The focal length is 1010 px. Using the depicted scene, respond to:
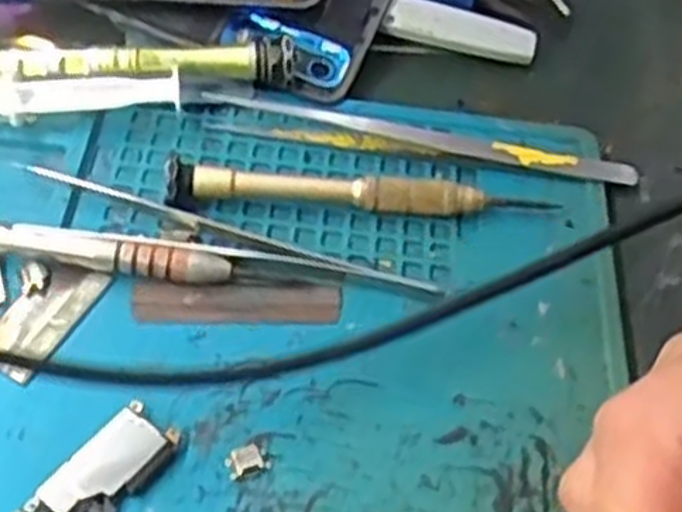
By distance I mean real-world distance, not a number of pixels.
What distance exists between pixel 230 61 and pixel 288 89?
0.068 ft

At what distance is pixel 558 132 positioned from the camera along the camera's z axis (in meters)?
0.329

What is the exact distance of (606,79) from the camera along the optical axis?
1.151 feet

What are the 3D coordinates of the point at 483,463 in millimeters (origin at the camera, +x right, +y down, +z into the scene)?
(36, 52, 255)

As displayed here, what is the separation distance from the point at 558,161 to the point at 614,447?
150 mm

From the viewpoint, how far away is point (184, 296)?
27.6cm

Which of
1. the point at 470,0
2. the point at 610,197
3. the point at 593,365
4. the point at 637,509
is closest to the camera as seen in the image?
the point at 637,509

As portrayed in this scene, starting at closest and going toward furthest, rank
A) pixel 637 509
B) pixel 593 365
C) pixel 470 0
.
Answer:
pixel 637 509 → pixel 593 365 → pixel 470 0

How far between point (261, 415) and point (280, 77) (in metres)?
0.115

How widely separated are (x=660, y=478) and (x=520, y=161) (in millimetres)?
155

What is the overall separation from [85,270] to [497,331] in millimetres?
115

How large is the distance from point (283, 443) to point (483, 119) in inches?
5.22

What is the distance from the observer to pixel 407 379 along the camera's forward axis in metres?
0.268

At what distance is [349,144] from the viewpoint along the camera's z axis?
31.7cm

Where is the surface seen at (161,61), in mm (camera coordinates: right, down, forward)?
(-56, -60, 313)

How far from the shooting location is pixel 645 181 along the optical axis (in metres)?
0.322

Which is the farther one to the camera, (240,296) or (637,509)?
(240,296)

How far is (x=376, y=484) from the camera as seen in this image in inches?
9.81

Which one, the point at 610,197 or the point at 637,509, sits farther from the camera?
the point at 610,197

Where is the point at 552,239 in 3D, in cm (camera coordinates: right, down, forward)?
(6.2, -0.5, 30.1)

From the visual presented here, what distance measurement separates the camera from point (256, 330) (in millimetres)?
273

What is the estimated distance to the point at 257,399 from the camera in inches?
10.24

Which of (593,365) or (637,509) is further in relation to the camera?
(593,365)
